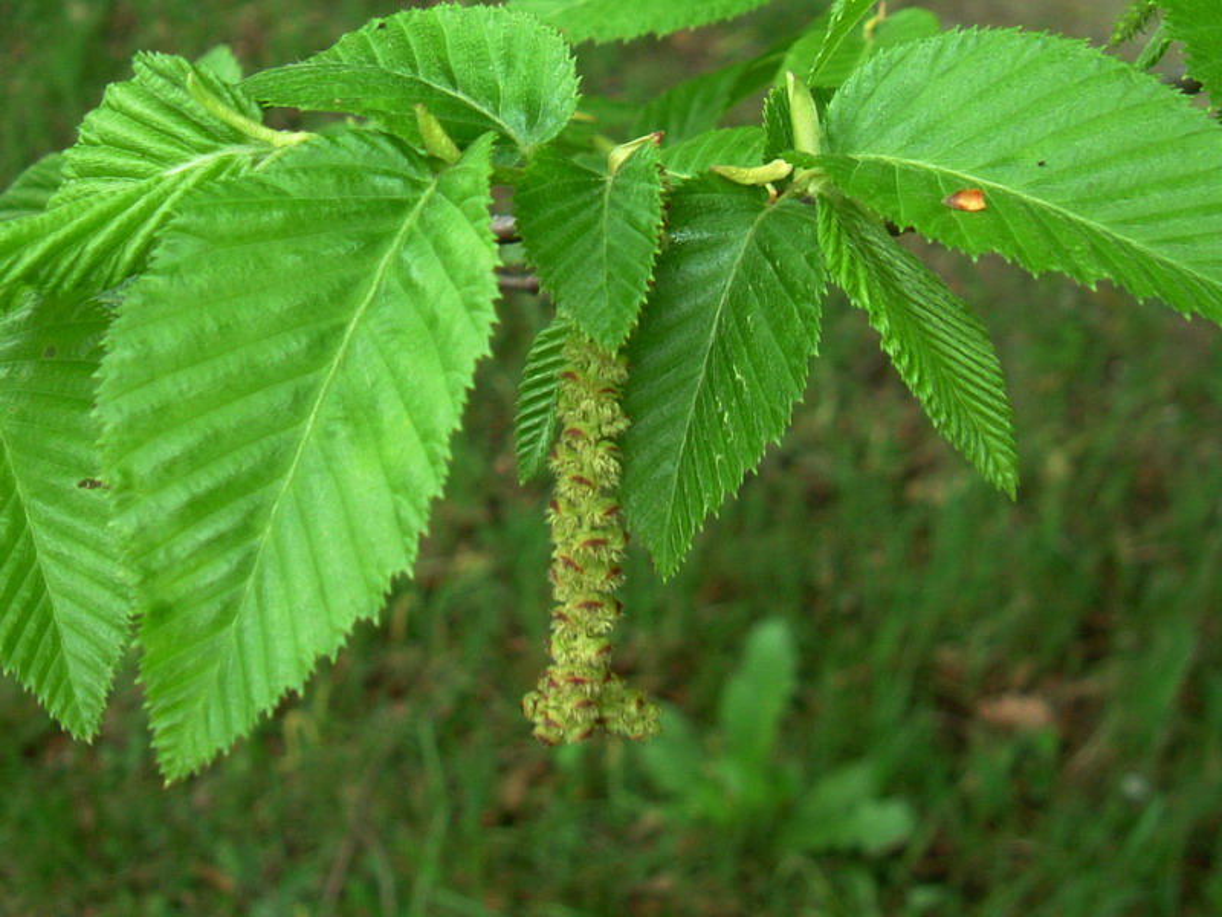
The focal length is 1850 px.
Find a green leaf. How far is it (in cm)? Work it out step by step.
Position in the image: (287, 416)
Edges: (168, 774), (384, 136)
Apparent span = sqrt((384 - 168)**2 + (774 - 136)**2) = 674 px
Actual span ~ 7.5 cm
Depth = focal length * actual span / apparent span = 1850 * 7.5 / 674 = 20.6 cm
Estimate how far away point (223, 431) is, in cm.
20.6
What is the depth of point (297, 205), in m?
0.213
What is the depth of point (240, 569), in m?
0.205
